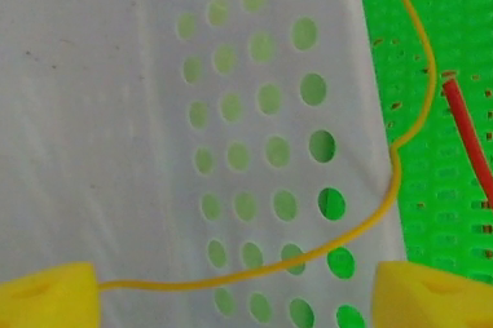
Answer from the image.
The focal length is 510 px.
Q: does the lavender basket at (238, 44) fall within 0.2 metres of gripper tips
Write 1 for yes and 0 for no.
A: 1
